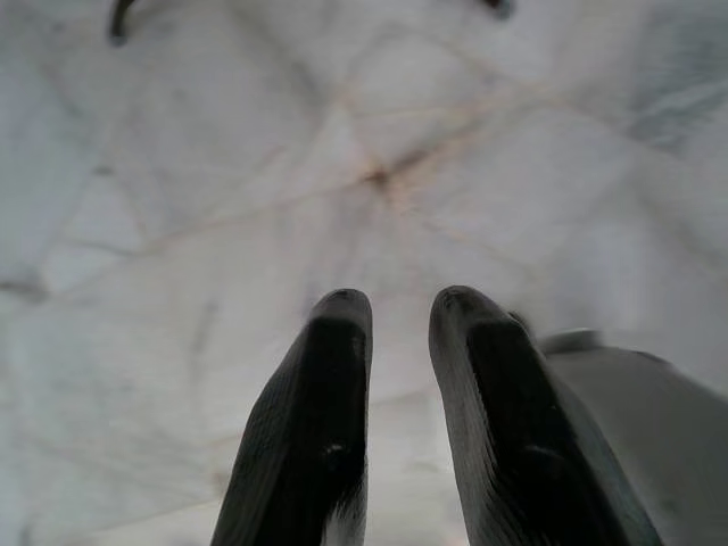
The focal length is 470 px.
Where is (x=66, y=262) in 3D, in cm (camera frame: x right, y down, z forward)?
(-54.5, -1.6, 82.9)

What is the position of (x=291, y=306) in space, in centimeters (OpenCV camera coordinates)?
(-11.8, 5.6, 72.4)

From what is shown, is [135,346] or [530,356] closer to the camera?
[530,356]

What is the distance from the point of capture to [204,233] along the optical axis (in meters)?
0.788

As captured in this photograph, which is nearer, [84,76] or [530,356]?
[530,356]

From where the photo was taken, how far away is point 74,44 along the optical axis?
2.820ft

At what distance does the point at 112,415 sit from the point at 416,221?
0.620 m

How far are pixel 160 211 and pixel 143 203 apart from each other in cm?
3.7

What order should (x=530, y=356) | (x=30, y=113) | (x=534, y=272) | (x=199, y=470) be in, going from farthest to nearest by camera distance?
(x=30, y=113) > (x=199, y=470) > (x=534, y=272) > (x=530, y=356)

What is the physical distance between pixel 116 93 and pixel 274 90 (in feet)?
0.994

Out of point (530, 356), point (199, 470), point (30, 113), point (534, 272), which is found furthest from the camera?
point (30, 113)

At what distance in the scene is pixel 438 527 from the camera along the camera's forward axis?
25.01 inches

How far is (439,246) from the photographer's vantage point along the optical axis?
0.669 m

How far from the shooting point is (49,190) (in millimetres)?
846

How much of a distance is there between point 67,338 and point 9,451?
0.228 meters

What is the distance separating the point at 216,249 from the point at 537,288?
0.516 meters

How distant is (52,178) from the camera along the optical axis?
84.6 cm

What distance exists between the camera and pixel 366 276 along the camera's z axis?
690 mm

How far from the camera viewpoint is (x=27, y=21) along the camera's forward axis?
2.894 feet

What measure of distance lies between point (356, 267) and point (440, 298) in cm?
59.9

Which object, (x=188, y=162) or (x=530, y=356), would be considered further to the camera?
(x=188, y=162)

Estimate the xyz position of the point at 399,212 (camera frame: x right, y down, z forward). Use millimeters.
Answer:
(49, -88, 689)

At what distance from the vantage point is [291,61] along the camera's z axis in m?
0.795
